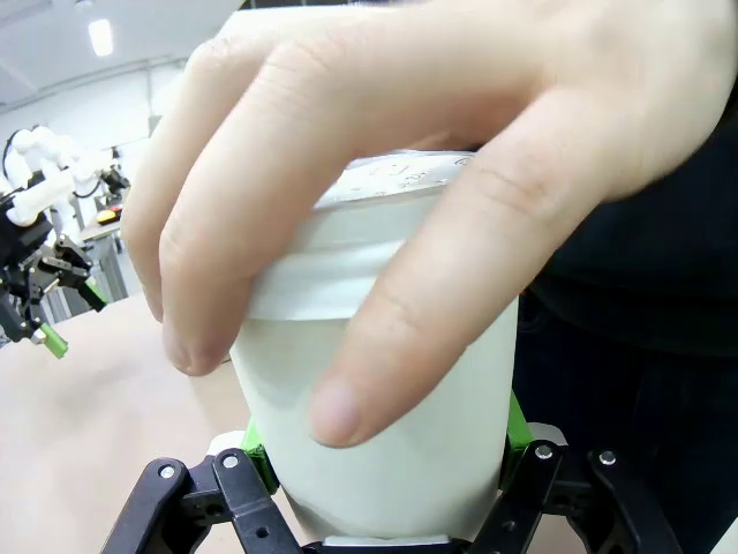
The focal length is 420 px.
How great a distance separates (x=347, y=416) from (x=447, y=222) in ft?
0.12

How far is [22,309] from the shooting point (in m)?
0.32

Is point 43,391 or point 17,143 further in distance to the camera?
point 17,143

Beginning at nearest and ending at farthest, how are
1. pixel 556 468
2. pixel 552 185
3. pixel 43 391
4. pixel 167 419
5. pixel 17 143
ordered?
1. pixel 552 185
2. pixel 556 468
3. pixel 167 419
4. pixel 43 391
5. pixel 17 143

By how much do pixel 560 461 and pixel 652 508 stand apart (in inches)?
1.19

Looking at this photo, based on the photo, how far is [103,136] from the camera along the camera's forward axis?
4.82m

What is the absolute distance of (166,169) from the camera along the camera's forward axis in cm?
7.8

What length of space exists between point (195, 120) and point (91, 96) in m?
6.48

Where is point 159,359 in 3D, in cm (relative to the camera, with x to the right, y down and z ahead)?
(-27.7, 9.5, 50.5)

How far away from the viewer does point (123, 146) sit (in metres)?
5.03

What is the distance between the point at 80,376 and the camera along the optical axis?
48.2cm

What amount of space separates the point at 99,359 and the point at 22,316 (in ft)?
0.73

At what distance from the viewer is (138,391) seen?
438mm

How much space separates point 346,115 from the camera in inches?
2.47

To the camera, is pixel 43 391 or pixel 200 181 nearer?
pixel 200 181

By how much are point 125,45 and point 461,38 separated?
217.17 inches

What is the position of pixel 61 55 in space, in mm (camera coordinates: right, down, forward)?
(-3393, -2557, 3215)

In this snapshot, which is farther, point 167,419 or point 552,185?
point 167,419

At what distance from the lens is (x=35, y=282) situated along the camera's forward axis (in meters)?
0.34

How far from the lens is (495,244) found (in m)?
0.06

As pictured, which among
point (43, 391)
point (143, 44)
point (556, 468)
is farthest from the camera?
point (143, 44)

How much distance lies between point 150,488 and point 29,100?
261.39 inches

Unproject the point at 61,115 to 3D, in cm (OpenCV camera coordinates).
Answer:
(-427.6, -238.7, 438.0)
